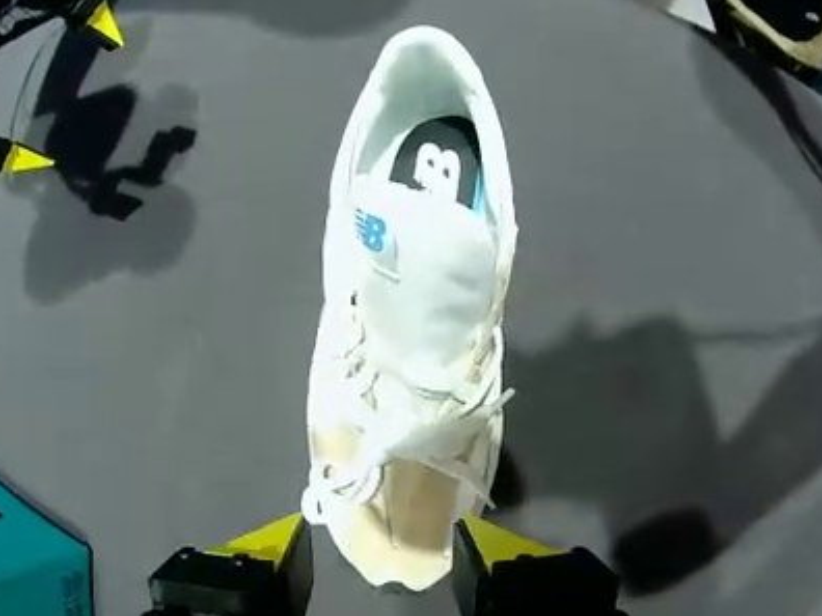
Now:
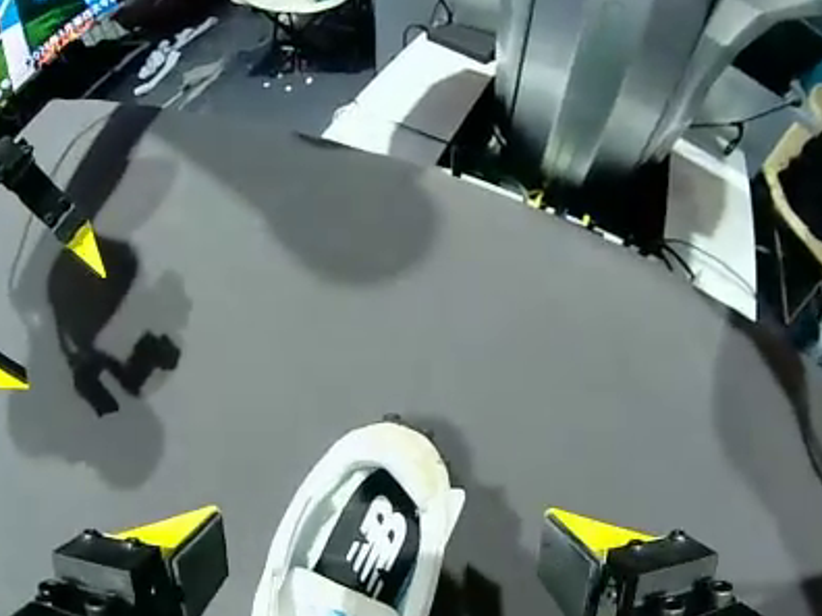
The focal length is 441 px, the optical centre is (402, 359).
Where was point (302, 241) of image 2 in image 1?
[289, 21]
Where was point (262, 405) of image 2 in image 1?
[286, 138]
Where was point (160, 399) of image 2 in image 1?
[183, 176]
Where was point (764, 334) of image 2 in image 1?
[731, 45]
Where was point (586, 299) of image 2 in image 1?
[558, 14]
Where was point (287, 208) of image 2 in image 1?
[268, 6]
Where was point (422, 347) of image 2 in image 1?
hidden
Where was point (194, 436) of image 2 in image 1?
[223, 188]
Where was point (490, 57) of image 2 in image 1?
out of view
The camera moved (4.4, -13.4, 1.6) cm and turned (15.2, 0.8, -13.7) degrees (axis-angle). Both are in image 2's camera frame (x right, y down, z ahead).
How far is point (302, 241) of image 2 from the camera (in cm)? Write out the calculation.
Same point in image 1: (289, 21)
Lens distortion: too large to triangulate
Depth by eye ≈ 36.0 cm
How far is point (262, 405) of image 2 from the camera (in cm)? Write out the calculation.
Same point in image 1: (286, 138)
Lens distortion: too large to triangulate
Depth by eye ≈ 31.0 cm
